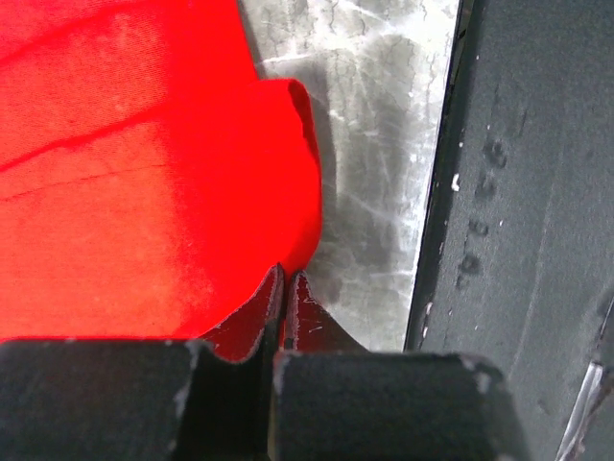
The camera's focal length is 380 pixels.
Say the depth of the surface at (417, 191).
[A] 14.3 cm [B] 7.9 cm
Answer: A
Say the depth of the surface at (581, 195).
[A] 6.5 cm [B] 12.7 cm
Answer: B
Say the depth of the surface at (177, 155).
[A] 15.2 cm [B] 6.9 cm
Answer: A
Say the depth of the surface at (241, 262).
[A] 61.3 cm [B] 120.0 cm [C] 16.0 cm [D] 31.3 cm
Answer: C
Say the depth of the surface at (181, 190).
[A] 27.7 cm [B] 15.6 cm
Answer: B
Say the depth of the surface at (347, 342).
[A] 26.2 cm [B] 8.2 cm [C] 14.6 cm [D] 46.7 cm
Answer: B
